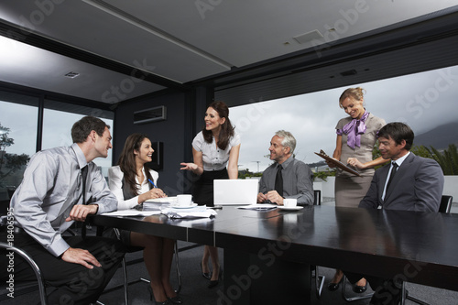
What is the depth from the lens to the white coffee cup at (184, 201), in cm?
162.7
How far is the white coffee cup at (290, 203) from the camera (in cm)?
181.8
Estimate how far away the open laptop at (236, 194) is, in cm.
206.6
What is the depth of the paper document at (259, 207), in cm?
188.4
